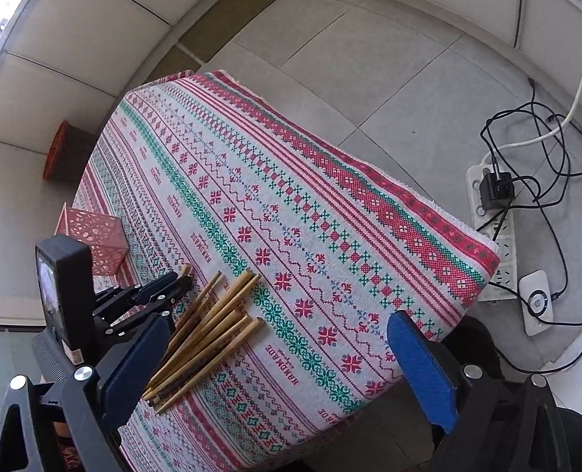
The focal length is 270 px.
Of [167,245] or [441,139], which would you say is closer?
[167,245]

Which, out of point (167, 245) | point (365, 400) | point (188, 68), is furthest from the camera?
point (188, 68)

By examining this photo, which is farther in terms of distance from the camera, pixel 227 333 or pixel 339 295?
pixel 227 333

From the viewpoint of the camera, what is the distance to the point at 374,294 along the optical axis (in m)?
0.183

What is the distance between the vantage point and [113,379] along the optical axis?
2.41 inches

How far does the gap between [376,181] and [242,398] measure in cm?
23.1

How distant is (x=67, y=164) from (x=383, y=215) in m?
1.100

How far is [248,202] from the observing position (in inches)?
9.73

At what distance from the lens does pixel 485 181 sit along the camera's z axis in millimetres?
299

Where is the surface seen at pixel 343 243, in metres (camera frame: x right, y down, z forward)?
(0.039, 0.006, 0.198)

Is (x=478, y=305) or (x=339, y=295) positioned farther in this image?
(x=478, y=305)

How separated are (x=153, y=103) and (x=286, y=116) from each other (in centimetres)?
29.0

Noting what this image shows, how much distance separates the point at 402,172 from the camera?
43.4cm

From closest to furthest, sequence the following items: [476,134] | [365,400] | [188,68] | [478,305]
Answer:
[365,400] → [478,305] → [476,134] → [188,68]

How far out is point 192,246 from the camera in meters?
0.277

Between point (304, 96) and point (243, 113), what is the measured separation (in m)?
0.338

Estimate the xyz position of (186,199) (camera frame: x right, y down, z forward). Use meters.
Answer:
(-0.119, -0.042, 0.291)

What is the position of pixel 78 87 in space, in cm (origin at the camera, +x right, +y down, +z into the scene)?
(-87.6, -63.4, 74.3)

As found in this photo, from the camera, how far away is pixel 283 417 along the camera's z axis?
0.200 meters

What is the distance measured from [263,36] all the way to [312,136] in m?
0.640

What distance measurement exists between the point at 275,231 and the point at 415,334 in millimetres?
157

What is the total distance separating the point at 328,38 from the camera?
21.32 inches

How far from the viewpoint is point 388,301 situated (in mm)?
177
